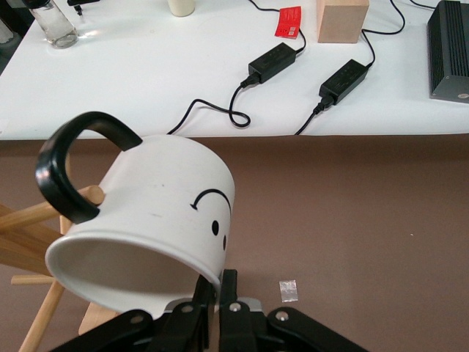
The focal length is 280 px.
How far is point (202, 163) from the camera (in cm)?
16.4
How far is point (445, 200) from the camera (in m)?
0.47
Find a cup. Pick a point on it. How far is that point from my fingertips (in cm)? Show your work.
Where the fingertips would meet: pixel (218, 286), depth ~ 16.4 cm
Cup: pixel (135, 252), depth ~ 18.8 cm
Ahead = object depth - fingertip depth = 18.8 - 16.4 = 2.4 cm
Right of the fingertips ~ -5.7 cm
Down from the fingertips ~ -1.3 cm
Straight-line distance = sqrt(ahead**2 + right**2 + down**2) = sqrt(2.4**2 + (-5.7)**2 + (-1.3)**2) = 6.3 cm
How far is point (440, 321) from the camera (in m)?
0.39
